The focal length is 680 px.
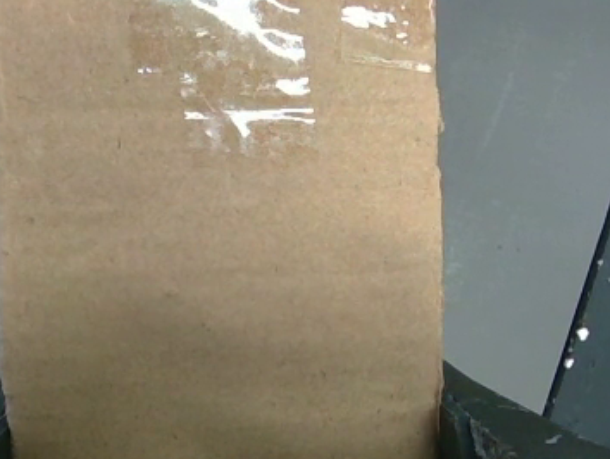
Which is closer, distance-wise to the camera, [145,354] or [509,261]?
[145,354]

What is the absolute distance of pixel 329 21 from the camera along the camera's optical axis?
3.46 inches

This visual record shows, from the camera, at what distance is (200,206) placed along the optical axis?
0.279ft

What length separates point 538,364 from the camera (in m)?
0.372

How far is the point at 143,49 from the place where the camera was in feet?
0.274

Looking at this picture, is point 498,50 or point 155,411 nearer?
point 155,411

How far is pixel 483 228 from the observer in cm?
36.7

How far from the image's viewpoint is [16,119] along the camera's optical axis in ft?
0.268

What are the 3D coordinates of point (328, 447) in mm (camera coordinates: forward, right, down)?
(90, 3, 29)

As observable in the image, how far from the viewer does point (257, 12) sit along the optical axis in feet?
0.283

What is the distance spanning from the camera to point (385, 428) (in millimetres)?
92

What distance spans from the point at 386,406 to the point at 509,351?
0.298m

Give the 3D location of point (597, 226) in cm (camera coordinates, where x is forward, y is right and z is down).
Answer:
(37.2, 15.3, -0.1)

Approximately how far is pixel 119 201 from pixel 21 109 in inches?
0.66

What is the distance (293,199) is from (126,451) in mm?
39

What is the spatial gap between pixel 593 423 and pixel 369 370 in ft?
1.073

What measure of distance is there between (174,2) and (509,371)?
1.082ft

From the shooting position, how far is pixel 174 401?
0.280 ft

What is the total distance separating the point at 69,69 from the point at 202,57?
0.055ft

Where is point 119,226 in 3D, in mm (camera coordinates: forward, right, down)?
(83, -23, 0)
